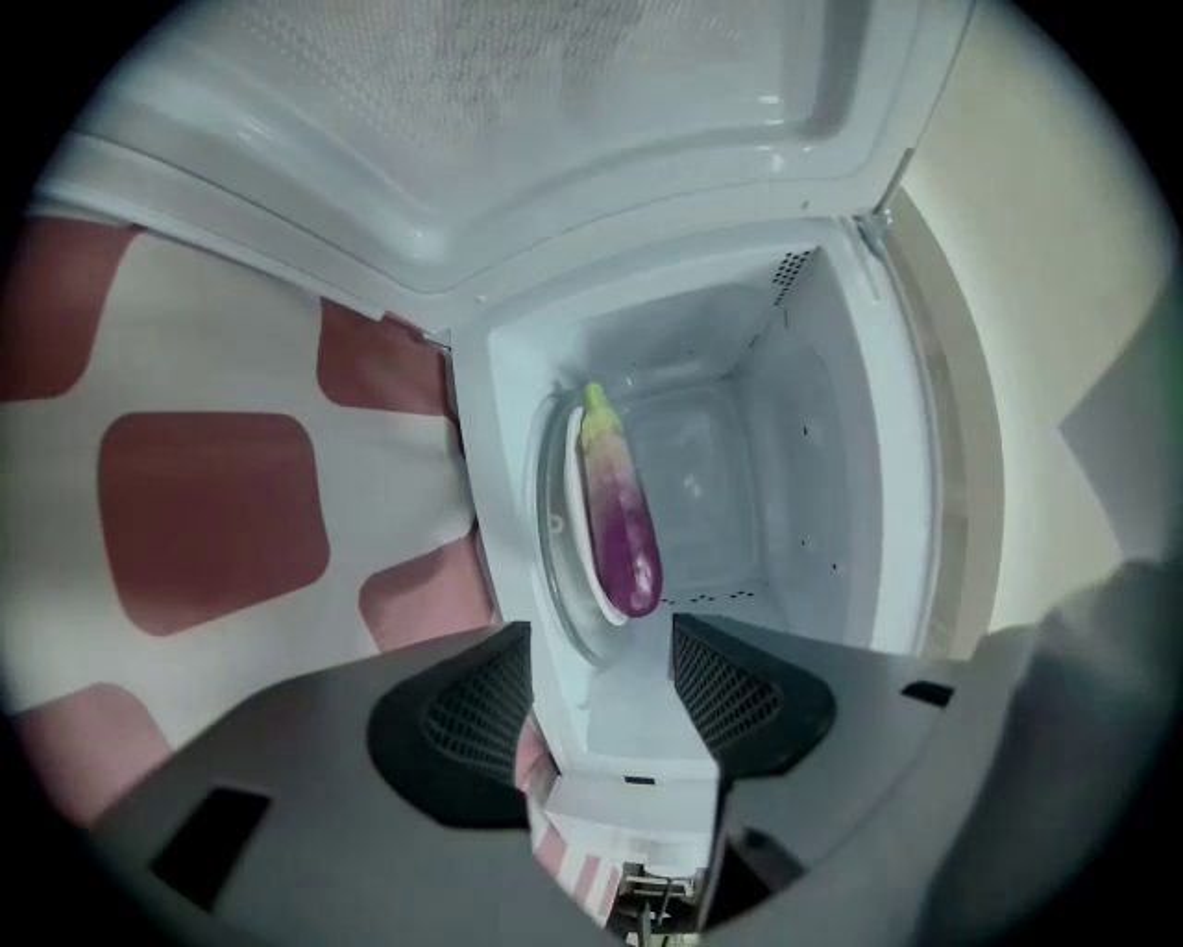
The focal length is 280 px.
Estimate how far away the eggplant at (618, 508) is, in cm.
19.3
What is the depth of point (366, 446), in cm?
11.0
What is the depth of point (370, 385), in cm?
11.2
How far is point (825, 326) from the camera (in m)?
0.108
